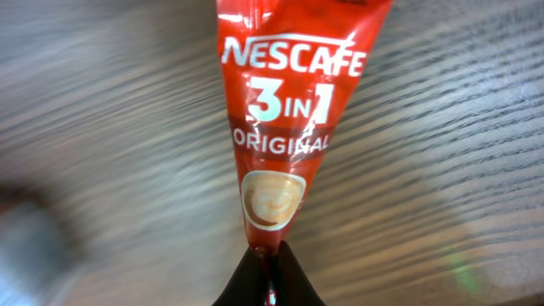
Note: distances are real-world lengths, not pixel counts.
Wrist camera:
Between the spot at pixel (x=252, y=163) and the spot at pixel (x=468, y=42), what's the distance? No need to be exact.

Around 8 centimeters.

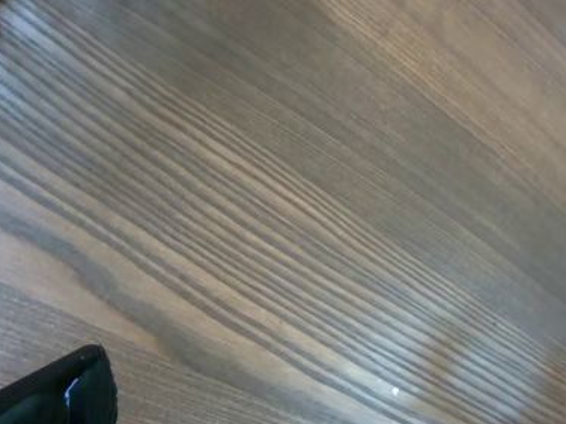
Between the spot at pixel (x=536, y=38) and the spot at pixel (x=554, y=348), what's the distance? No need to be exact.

Around 30 centimeters.

